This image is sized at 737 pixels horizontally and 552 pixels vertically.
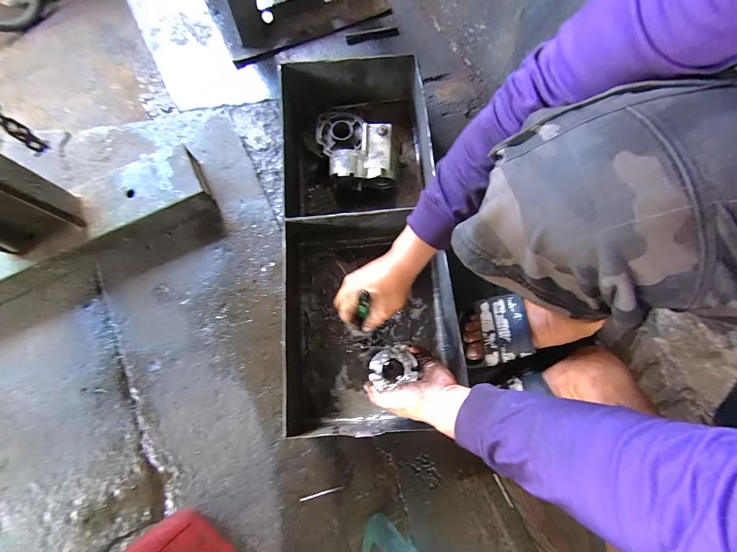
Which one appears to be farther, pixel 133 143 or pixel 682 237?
pixel 133 143

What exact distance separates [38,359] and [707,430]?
3.131 ft

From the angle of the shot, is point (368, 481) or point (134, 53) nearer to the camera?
point (368, 481)

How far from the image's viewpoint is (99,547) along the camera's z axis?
52.5 cm

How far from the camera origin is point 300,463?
1.827ft

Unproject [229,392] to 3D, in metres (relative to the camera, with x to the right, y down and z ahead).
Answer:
(-0.258, 0.216, 0.587)

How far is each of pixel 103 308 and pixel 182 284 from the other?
0.155 meters

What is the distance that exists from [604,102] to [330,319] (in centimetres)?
49.9

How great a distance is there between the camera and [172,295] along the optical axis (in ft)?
2.079

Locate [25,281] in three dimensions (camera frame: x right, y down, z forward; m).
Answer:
(-0.677, 0.011, 0.626)

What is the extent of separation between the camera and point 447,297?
52.5cm

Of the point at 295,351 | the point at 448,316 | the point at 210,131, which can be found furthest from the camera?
the point at 210,131

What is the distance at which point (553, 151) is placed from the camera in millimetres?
208

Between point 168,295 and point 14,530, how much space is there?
44.9cm

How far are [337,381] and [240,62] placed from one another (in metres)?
0.786

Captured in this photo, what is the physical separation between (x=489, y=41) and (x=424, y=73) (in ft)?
0.510

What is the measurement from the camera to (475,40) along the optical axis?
27.52 inches

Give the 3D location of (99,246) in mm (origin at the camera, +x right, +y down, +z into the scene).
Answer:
(-544, -59, 641)

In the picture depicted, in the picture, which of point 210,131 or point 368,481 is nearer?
point 368,481

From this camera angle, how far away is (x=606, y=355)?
0.520 meters

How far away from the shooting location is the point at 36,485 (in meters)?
0.552

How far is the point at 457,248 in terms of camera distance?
0.936 feet

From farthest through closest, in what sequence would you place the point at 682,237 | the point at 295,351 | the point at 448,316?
the point at 295,351 → the point at 448,316 → the point at 682,237
